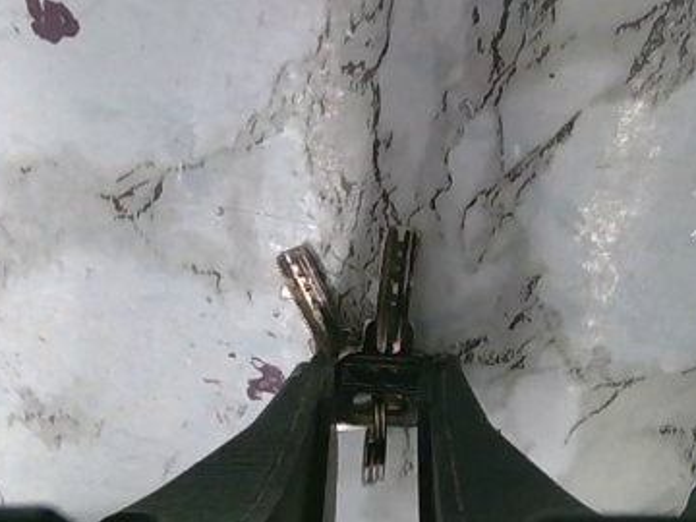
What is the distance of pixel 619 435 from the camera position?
0.151m

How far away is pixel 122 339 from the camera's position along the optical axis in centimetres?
16.2

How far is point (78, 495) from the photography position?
18.2cm

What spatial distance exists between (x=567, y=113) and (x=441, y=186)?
25 mm

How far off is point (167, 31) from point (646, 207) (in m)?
0.089

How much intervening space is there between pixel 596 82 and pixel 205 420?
0.106 meters

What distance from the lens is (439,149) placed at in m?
0.134

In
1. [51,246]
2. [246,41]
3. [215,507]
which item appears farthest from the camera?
[51,246]

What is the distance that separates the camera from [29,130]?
146 mm

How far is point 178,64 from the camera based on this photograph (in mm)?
136

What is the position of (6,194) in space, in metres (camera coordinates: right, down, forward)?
(-0.065, -0.013, 0.152)

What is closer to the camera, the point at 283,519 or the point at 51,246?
the point at 283,519

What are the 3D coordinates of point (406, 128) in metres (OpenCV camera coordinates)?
(0.010, -0.023, 0.133)

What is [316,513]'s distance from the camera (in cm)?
10.4

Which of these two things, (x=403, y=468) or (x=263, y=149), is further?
(x=403, y=468)

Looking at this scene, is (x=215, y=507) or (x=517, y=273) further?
(x=517, y=273)

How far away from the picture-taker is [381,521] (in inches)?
6.73

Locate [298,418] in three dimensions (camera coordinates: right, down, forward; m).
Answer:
(-0.007, 0.022, 0.108)

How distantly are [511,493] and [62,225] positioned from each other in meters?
0.108

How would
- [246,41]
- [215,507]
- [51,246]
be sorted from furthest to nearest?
1. [51,246]
2. [246,41]
3. [215,507]

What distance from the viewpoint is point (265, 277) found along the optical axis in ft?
0.492

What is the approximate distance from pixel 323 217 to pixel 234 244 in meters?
0.019

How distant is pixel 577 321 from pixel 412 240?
0.035 meters
